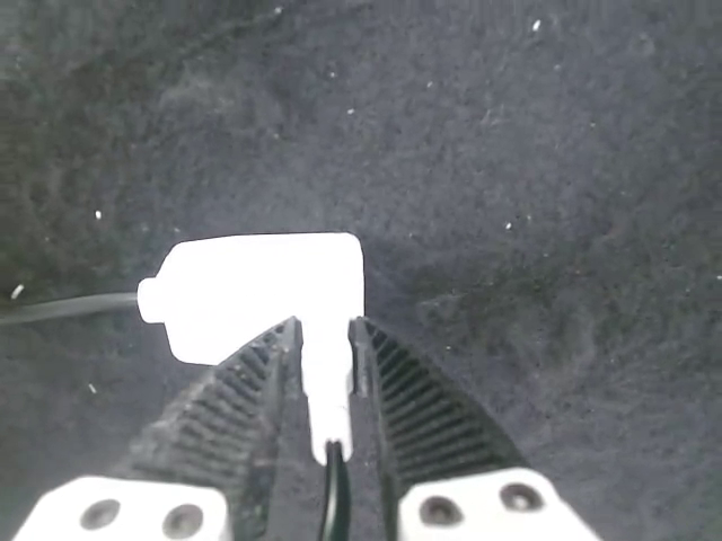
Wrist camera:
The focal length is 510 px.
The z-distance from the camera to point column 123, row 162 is 12.2cm.
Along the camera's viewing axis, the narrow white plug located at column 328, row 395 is 12.0cm out.
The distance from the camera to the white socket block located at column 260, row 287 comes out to 13.2cm.
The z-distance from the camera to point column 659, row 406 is 15.3cm.
